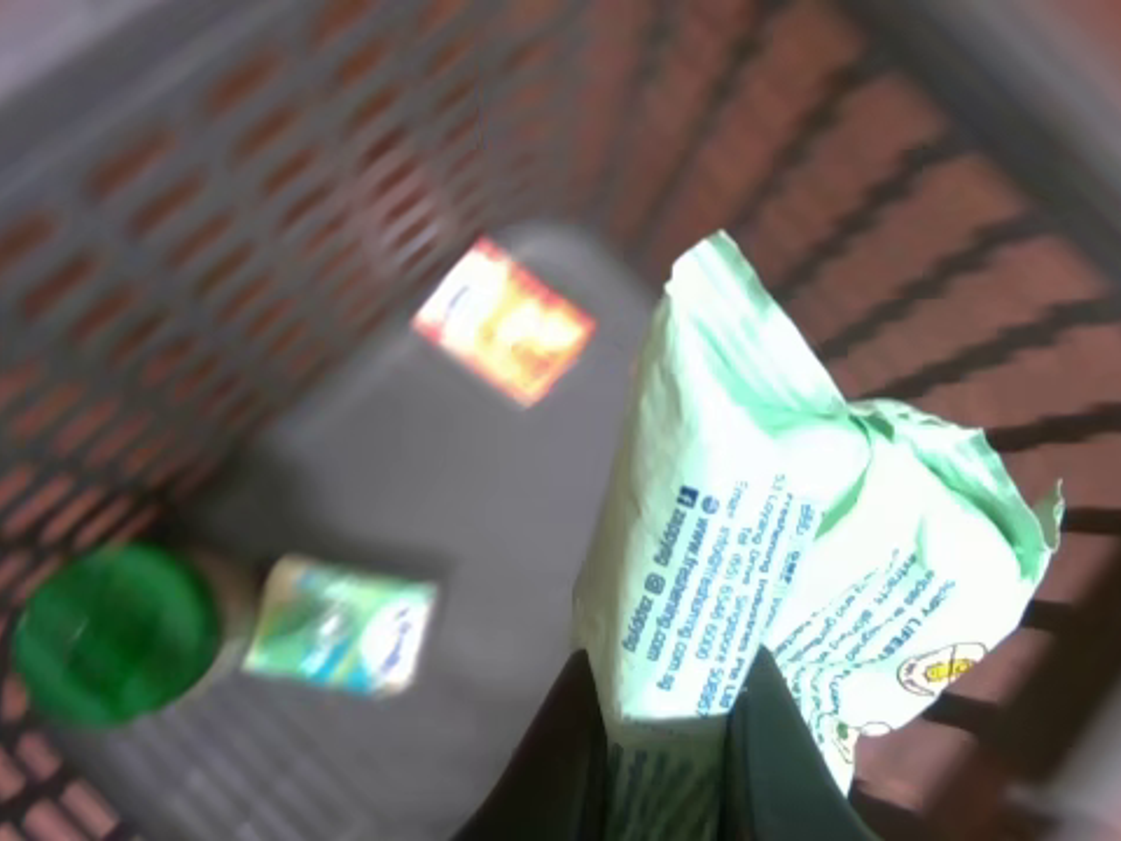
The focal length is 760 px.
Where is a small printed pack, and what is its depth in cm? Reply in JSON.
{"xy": [346, 631], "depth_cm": 36.3}
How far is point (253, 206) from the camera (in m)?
0.24
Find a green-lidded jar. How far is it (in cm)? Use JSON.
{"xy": [110, 631], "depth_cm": 29.1}
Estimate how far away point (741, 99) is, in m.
0.27
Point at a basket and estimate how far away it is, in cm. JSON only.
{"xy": [998, 255], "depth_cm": 24.1}
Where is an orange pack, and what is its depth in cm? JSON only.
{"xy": [503, 323], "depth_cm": 41.8}
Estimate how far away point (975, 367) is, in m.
0.28
